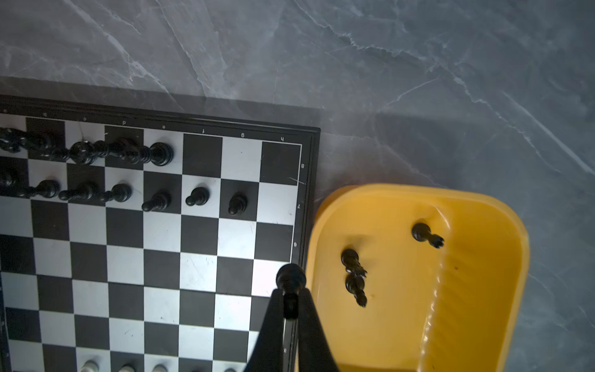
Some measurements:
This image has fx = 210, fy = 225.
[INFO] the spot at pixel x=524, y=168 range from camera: 0.211 metres
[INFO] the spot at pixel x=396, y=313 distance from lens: 0.228 metres
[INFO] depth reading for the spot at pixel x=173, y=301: 0.209 metres
